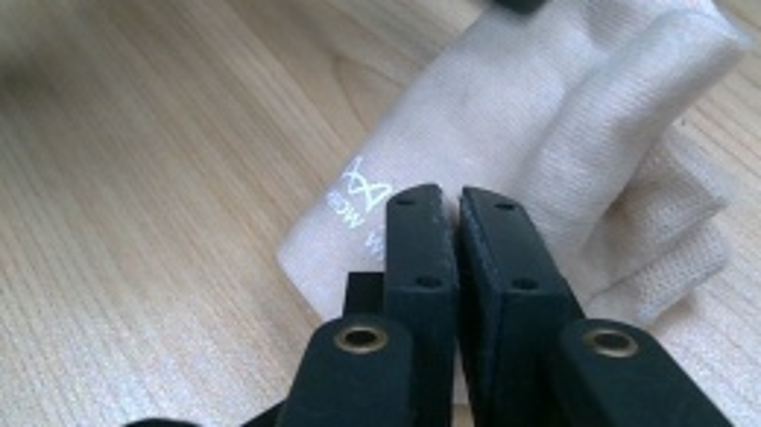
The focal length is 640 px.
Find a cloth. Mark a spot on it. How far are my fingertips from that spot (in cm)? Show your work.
Where the fingertips would meet: pixel (447, 256), depth ≈ 11.2 cm
Cloth: pixel (534, 115), depth ≈ 9.5 cm
Ahead = object depth - fingertip depth = 9.5 - 11.2 = -1.7 cm
Right of the fingertips ≈ 1.2 cm
Down from the fingertips ≈ -2.2 cm
Distance = sqrt(ahead^2 + right^2 + down^2) = sqrt((-1.7)^2 + 1.2^2 + (-2.2)^2) = 3.0 cm
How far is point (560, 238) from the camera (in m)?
0.093
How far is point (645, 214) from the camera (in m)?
0.099
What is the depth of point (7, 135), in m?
0.162
